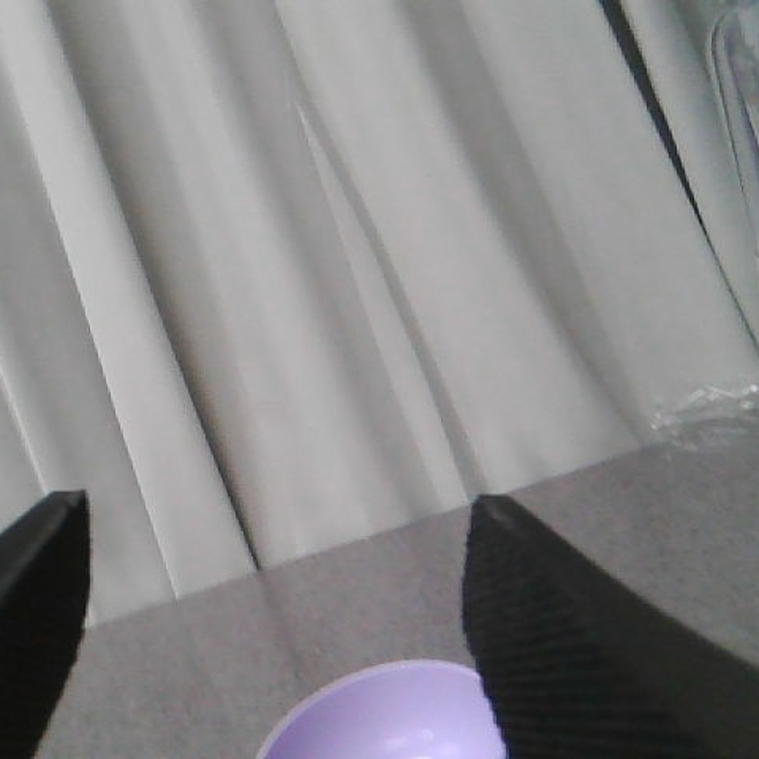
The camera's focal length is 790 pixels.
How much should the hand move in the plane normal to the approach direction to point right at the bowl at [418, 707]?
right by 7.6 cm, down by 26.3 cm

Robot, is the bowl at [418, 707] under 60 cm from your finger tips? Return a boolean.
true

